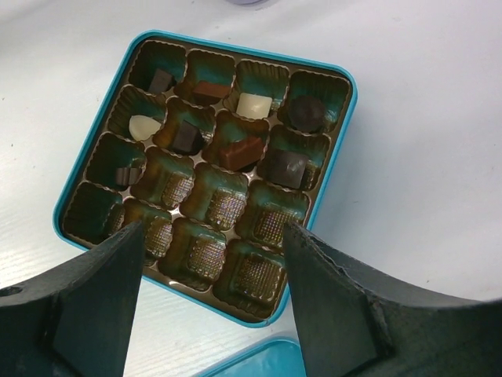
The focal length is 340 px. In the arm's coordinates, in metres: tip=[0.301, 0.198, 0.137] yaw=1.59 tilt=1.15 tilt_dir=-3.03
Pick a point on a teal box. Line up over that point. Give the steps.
Teal box: at (212, 210)
Spot straight below the gripper: (246, 248)
Error right in the image ≈ -0.028 m
Error up in the image ≈ 0.033 m
Image right, in the arm's axes = (cos(yaw), sin(yaw)) = (cos(1.59), sin(1.59)) = (-0.019, 1.000)
Image up, in the arm's axes = (-sin(yaw), cos(yaw)) = (-1.000, -0.019)
Move = error right · image right + error up · image up = -0.028 · (-0.019, 1.000) + 0.033 · (-1.000, -0.019) = (-0.032, -0.029) m
Target = tip + move = (0.301, 0.198) + (-0.032, -0.029) = (0.269, 0.169) m
Distance to move = √((-0.032)² + (-0.029)²) = 0.043 m
Lined up already (within 0.02 m)? 0.043 ≥ 0.02, so no
